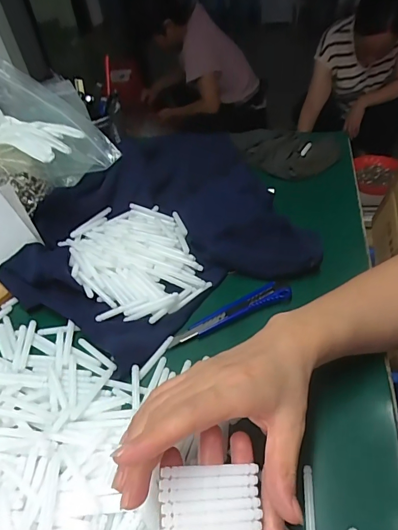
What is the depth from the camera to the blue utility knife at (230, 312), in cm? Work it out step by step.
Edges: (174, 337), (290, 289)
Real size across the view ≈ 12.9 cm
Apparent size = √((290 − 174)² + (337 − 289)²) = 126 px
Focal length ≈ 400 px
Depth = focal length × real size / apparent size = 400 × 12.9 / 126 = 41.0 cm
